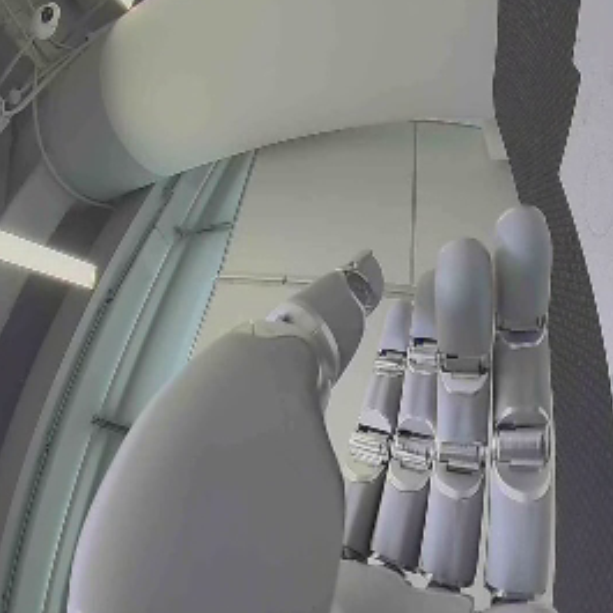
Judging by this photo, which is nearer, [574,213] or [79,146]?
[574,213]

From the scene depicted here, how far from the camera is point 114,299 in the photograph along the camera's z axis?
162.9 cm

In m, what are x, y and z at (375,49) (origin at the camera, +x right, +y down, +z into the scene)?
(0.212, -0.658, 0.890)

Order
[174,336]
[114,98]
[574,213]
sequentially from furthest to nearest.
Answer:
[174,336] > [114,98] > [574,213]

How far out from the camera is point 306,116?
1114mm

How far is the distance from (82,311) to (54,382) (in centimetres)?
34.1

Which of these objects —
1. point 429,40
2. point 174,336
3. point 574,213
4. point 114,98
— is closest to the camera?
point 574,213

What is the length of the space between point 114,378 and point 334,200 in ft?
4.68

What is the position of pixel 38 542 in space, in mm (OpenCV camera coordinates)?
(-1575, 1003, 1197)

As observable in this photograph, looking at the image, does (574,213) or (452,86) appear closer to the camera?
(574,213)

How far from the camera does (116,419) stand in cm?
148.9

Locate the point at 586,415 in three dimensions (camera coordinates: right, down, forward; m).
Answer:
(0.261, 0.068, 0.216)

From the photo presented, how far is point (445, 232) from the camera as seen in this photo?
117.9 cm

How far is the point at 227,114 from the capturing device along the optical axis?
1.18 m

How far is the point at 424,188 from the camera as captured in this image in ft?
4.29

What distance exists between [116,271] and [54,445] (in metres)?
0.86

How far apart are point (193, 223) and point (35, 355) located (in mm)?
1161

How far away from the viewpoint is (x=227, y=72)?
105.6cm

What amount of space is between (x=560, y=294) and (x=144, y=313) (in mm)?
1897

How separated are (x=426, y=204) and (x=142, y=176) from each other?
1376 mm

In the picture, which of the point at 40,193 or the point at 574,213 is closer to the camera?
the point at 574,213

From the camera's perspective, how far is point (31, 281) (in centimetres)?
144.2

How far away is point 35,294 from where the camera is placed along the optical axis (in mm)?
1464
